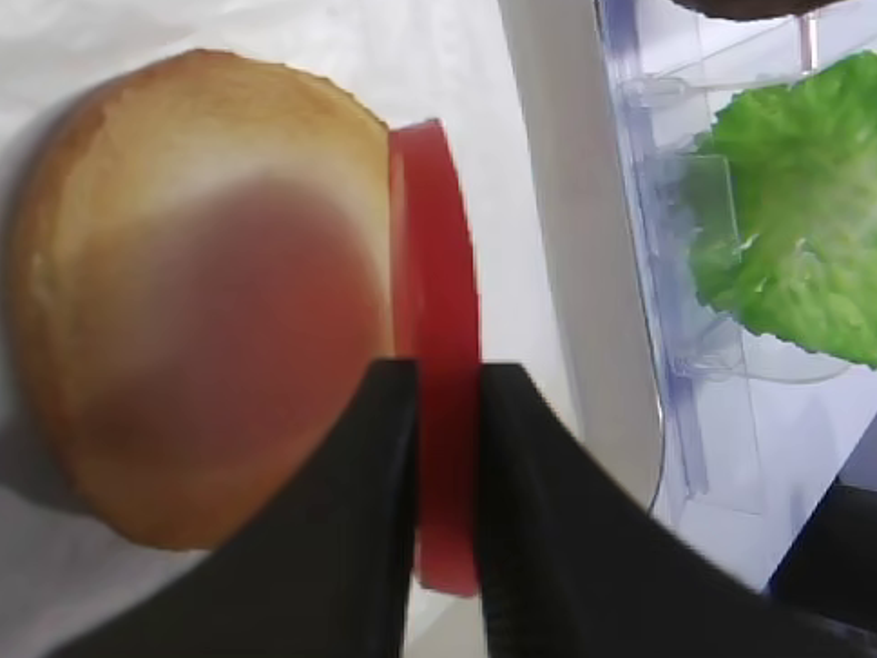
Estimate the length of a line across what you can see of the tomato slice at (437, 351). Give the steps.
Real size ≈ 6.1 cm
Edges: (427, 122), (448, 593)
Apparent size = √((448 − 427)² + (593 − 122)²) = 471 px
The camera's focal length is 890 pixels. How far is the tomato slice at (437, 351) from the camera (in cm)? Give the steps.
Depth = focal length × real size ÷ apparent size = 890 × 6.1 ÷ 471 = 11.5 cm
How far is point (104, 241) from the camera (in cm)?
14.9
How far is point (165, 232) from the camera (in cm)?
15.5
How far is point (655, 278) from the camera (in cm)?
32.8
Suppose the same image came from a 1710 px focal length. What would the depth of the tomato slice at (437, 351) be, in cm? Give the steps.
Depth = focal length × real size ÷ apparent size = 1710 × 6.1 ÷ 471 = 22.1 cm
